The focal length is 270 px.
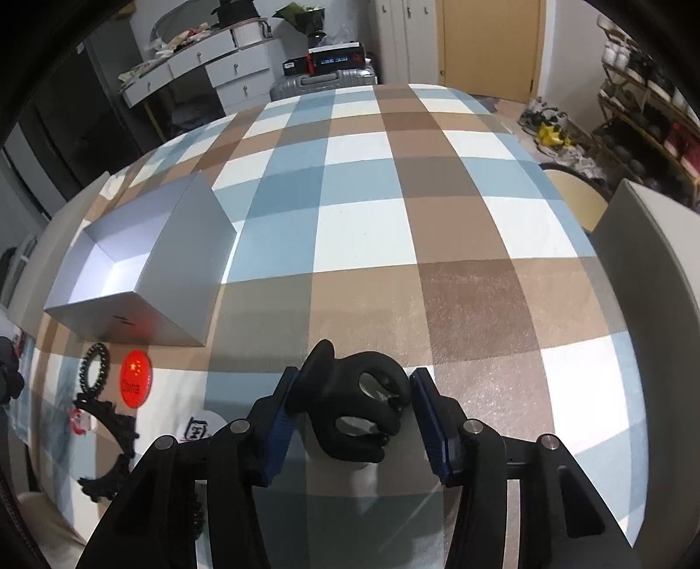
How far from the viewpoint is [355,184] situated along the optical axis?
0.676ft

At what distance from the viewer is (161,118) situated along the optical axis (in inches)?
44.34

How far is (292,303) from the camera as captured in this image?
0.16 m

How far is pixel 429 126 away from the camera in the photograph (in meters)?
0.25

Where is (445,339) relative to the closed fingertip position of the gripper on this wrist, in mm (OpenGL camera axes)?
(44, 18, -6)

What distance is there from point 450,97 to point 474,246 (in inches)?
12.80

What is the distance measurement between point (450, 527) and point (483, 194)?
22.2cm

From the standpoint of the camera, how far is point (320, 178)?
0.22 metres

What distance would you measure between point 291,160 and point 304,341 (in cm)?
19.7

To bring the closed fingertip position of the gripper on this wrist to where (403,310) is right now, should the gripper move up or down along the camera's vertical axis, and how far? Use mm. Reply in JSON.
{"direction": "up", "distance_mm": 33}

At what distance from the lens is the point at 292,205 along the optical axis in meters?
0.20

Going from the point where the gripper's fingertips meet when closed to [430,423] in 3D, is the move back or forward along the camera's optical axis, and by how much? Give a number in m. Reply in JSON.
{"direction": "back", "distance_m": 0.045}

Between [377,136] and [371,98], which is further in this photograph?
[371,98]

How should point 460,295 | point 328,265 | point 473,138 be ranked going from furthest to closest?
1. point 473,138
2. point 328,265
3. point 460,295

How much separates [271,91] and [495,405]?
1329mm

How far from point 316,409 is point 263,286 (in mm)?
98

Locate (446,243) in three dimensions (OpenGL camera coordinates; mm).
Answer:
(57, 39, -165)

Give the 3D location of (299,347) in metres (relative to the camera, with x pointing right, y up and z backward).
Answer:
(-0.031, -0.023, -0.142)

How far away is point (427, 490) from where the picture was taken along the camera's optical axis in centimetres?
9.9

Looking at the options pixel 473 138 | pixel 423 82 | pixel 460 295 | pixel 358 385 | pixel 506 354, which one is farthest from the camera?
pixel 423 82

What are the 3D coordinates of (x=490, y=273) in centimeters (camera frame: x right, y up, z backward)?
(8.1, 1.9, -15.1)

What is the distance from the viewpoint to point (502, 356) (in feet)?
0.41

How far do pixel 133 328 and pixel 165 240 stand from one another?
0.221ft

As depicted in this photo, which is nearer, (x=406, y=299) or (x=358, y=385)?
(x=358, y=385)

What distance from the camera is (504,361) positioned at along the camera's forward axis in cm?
12.4

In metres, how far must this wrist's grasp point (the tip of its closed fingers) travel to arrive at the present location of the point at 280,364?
0.04

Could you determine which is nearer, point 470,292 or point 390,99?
point 470,292
